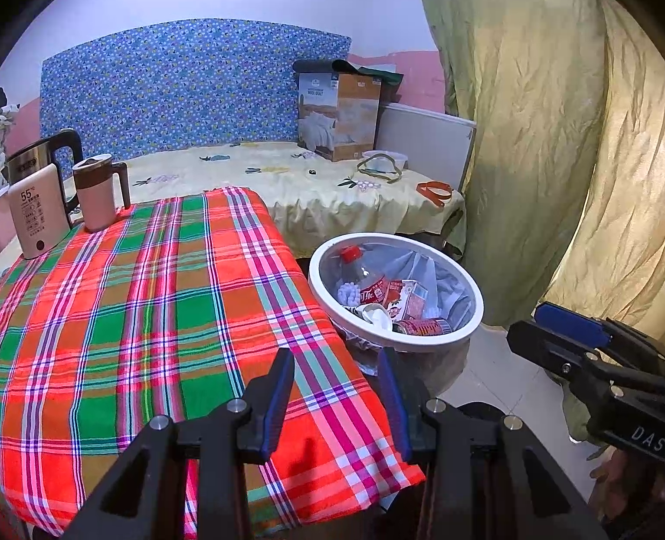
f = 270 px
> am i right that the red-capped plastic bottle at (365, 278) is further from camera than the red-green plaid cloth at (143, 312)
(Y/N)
Y.
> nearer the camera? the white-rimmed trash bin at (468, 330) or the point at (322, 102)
The white-rimmed trash bin at (468, 330).
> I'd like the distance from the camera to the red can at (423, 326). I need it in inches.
About 12.0 inches.
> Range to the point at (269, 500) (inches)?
About 4.7 inches.
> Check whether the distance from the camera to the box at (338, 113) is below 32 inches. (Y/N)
N.
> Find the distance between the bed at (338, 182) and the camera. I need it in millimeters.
About 946 millimeters.
